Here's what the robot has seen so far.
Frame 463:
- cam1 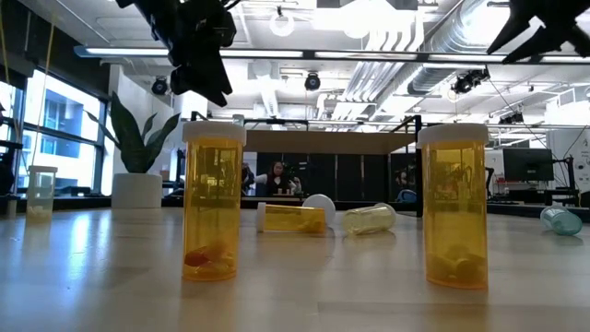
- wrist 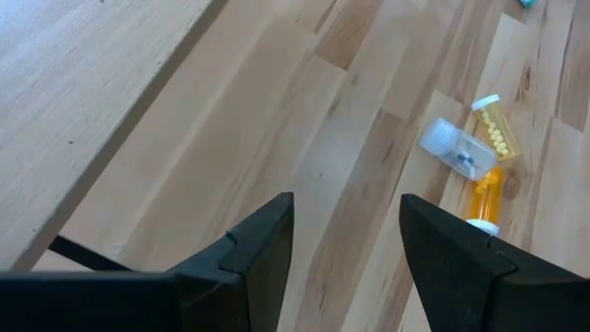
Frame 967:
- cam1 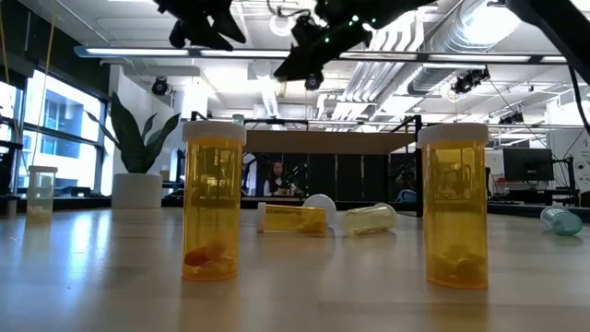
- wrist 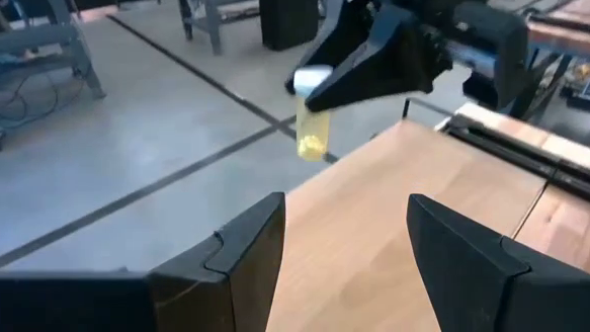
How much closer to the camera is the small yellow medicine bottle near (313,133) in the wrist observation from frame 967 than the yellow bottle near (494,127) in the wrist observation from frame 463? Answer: 0.104 m
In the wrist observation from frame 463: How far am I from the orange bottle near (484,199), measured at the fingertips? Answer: about 0.239 m
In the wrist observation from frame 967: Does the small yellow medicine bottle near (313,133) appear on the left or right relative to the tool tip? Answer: left
